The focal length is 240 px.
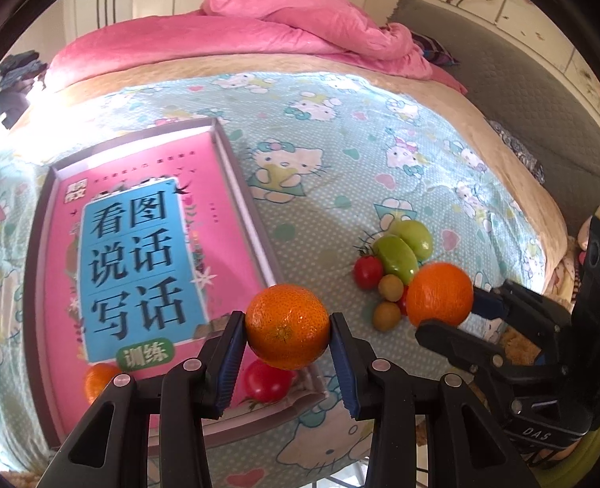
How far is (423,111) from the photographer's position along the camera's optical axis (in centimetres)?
49.1

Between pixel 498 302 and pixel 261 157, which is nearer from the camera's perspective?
pixel 498 302

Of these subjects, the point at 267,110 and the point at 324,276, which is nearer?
the point at 324,276

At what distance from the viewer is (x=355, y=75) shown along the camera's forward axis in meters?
0.45

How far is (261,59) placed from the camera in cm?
48.1

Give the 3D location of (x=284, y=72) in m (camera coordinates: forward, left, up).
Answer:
(0.445, 0.030, 0.381)

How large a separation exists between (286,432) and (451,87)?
1.67 m

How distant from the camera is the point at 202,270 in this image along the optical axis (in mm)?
184

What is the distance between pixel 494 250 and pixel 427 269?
0.30 meters

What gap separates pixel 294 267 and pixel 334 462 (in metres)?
0.18

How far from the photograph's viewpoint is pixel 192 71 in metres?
0.39

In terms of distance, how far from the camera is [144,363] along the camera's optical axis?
0.443ft

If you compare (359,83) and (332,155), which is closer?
(332,155)

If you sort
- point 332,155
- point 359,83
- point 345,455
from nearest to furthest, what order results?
1. point 345,455
2. point 332,155
3. point 359,83

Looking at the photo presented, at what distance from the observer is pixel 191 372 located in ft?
0.23

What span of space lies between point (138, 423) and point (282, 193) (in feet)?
0.77

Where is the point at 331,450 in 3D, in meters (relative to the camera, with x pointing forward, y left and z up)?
(0.143, -0.027, -0.164)

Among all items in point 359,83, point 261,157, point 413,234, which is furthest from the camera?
point 359,83

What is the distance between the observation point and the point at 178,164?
234 millimetres

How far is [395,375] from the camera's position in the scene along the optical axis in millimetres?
70

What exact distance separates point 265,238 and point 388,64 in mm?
899

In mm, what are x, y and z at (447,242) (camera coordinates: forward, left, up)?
(277, -192, 4)

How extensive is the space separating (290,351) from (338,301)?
0.388 feet
